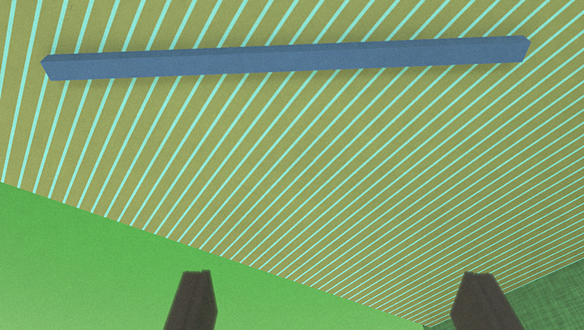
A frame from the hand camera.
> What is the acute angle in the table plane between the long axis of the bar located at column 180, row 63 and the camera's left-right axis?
About 2 deg
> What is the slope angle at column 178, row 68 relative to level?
About 0 deg
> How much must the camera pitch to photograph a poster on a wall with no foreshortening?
About 47 deg
